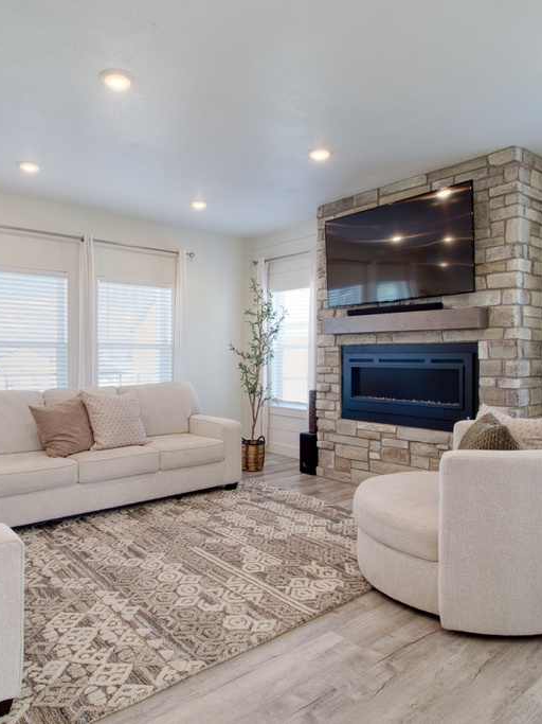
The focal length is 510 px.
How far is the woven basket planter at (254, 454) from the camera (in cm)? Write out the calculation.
Opposite edges: (259, 436), (259, 471)
Real span ≈ 35.5 cm
Span in pixels = 471 - 436 = 35 px
Distance = focal length * real span / span in pixels = 510 * 35.5 / 35 = 517.3 cm
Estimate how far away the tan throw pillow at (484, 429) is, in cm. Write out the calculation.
Opposite edges: (458, 446), (519, 447)
Real span ≈ 26.3 cm
Span in pixels = sqrt((519 - 458)^2 + (447 - 446)^2) = 61 px
Distance = focal length * real span / span in pixels = 510 * 26.3 / 61 = 219.9 cm
